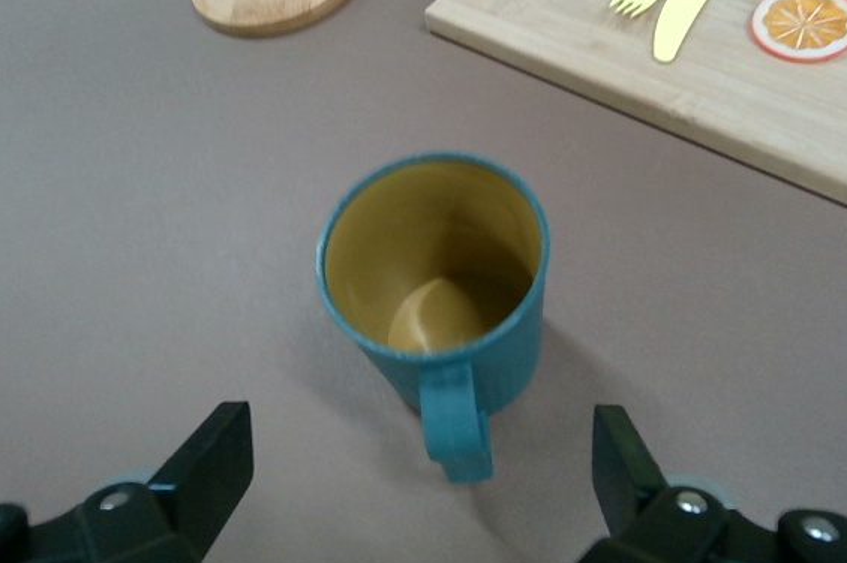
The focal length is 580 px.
If the photo were rotated 90 degrees clockwise, which would be further left: the cup at (435, 246) or the handle at (456, 425)? the handle
Cutting a taut straight cable from the camera to each object, which object, the cup at (435, 246) or the handle at (456, 425), gets the shorter cable? the handle
